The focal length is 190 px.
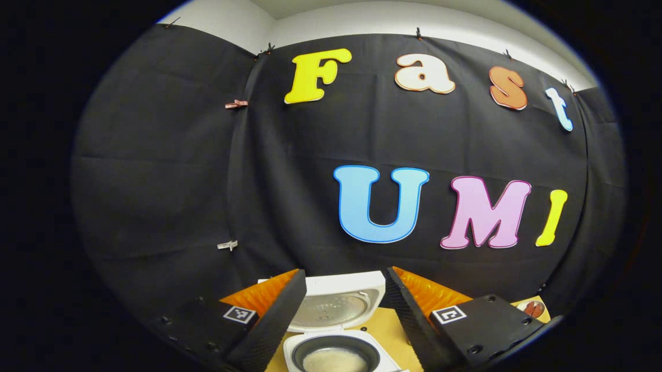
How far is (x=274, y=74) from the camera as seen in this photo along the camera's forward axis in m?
0.753

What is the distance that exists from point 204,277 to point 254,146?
68.8cm

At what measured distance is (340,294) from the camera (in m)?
0.267

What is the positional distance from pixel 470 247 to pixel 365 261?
1.291ft

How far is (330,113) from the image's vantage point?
2.164ft

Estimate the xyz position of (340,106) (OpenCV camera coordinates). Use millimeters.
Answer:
(31, -343, 646)

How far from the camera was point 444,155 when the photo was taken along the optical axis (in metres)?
0.530

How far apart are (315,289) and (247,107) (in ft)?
2.909

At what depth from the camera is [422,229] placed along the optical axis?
0.559m

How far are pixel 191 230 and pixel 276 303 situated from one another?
0.719 metres

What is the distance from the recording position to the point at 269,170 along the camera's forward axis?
2.341 feet

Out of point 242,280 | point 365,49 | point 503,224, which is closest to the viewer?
point 503,224

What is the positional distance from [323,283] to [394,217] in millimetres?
404

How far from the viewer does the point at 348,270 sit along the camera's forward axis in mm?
628

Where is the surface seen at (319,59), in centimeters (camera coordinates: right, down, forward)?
(-6.9, -65.2, 66.5)

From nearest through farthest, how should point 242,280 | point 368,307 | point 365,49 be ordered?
point 368,307 < point 365,49 < point 242,280

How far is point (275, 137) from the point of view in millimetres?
723

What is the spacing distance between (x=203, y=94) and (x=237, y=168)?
42.6 cm

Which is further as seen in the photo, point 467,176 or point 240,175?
point 240,175

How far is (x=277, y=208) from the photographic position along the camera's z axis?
70.9cm

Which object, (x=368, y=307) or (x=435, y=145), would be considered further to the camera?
(x=435, y=145)

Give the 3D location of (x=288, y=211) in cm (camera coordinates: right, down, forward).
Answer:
(-16.5, 11.1, 69.4)
